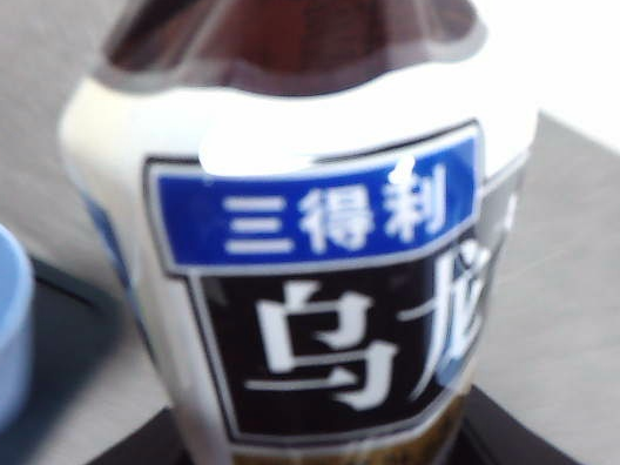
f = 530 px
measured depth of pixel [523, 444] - 7.9 centimeters
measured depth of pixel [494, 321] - 42.2 centimeters
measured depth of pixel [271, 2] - 6.6 centimeters
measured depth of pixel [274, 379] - 6.5 centimeters
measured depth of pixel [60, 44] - 44.4 centimeters
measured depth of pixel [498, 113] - 6.8 centimeters
